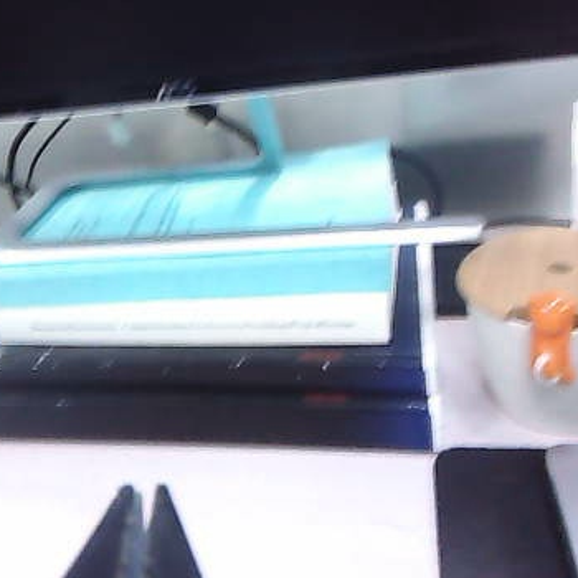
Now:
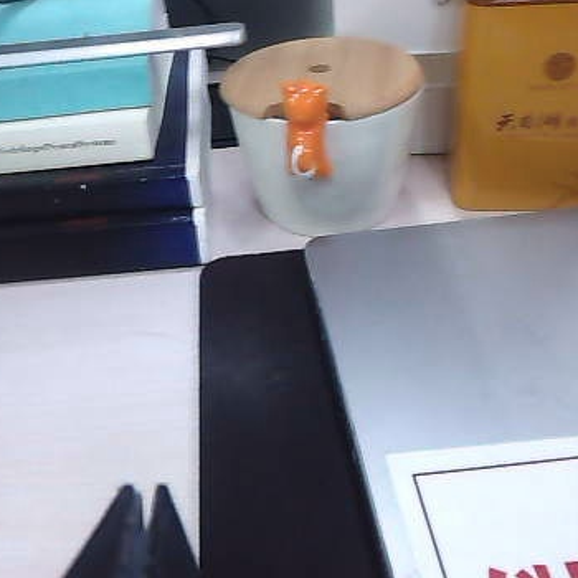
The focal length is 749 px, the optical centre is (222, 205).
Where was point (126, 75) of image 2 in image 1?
[366, 262]
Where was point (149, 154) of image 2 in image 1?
[385, 338]
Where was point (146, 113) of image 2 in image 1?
[383, 298]
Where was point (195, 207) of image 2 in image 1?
[430, 396]
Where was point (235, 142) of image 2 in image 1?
[462, 316]
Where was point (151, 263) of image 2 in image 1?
[385, 444]
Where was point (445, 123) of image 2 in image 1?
out of view
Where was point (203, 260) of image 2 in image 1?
[437, 448]
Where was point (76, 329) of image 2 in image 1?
[317, 506]
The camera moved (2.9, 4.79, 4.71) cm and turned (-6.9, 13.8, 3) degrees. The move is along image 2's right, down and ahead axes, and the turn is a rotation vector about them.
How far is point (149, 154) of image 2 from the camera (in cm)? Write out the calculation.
In image 1: (385, 338)
Lens distortion: small
With the camera's turn undone = (385, 338) rotated by (6.9, -13.8, -3) degrees = (205, 240)
Shift in y = 240 − 154 = 86 px
Pixels from centre = 240 − 205 = 35 px
Depth = (focal length × move down − pixels from centre × move ahead) / shift = (749 × 4.79 − 35 × 4.71) / 86 = (3587.71 − 164.85) / 86 = 3422.86 / 86 = 39.8 cm
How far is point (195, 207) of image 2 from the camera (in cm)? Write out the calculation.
In image 1: (430, 396)
Lens distortion: small
With the camera's turn undone = (430, 396) rotated by (6.9, -13.8, -3) degrees = (249, 291)
Shift in y = 291 − 207 = 84 px
Pixels from centre = 291 − 205 = 86 px
Depth = (focal length × move down − pixels from centre × move ahead) / shift = (749 × 4.79 − 86 × 4.71) / 84 = (3587.71 − 405.06) / 84 = 3182.65 / 84 = 37.9 cm
